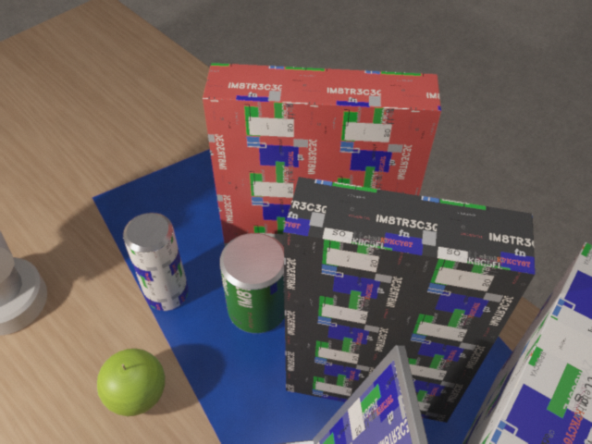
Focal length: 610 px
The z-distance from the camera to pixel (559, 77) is 215 cm.
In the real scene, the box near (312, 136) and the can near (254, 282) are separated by 17 cm, point to point.
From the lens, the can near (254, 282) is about 65 cm away.
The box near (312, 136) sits 59 cm from the camera.
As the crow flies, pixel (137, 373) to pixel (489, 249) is 39 cm.
